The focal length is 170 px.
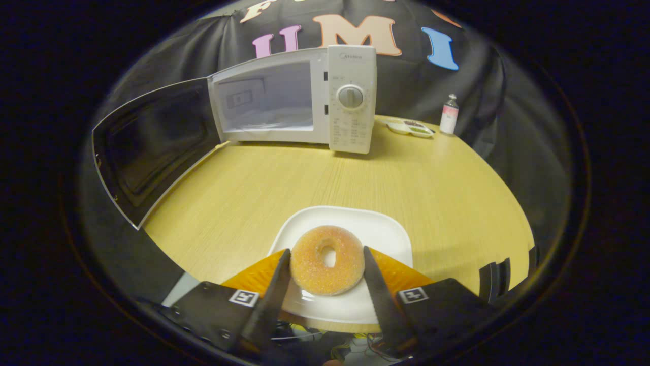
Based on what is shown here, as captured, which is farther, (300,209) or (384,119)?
(384,119)

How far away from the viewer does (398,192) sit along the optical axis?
0.232 m

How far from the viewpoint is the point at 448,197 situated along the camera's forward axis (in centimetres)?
21.8

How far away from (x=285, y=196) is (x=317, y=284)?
0.154m

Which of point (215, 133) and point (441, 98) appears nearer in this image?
point (215, 133)

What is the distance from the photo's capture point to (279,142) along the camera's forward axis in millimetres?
391

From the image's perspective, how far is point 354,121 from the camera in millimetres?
258

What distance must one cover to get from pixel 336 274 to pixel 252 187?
0.204 metres

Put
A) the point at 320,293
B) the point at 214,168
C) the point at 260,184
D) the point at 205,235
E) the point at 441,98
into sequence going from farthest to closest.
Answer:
the point at 441,98 → the point at 214,168 → the point at 260,184 → the point at 205,235 → the point at 320,293

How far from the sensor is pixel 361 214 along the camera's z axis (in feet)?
0.625

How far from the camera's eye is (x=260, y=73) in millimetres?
254

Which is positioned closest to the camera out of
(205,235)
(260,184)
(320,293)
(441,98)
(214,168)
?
(320,293)

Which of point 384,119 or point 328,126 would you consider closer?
point 328,126

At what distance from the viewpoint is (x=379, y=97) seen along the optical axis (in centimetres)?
58.6

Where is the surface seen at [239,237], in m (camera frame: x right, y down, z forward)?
(-0.107, 0.071, 0.170)

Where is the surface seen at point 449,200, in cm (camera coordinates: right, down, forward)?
(20.3, 2.6, 21.2)

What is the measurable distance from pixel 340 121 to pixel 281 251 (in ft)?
0.806

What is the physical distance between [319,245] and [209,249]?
14.6 cm

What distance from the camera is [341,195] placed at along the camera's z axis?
0.229 m

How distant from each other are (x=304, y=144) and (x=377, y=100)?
47.4cm

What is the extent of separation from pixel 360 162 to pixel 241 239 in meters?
0.247

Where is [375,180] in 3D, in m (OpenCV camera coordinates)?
(0.080, -0.012, 0.257)

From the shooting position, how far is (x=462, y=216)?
0.183 m
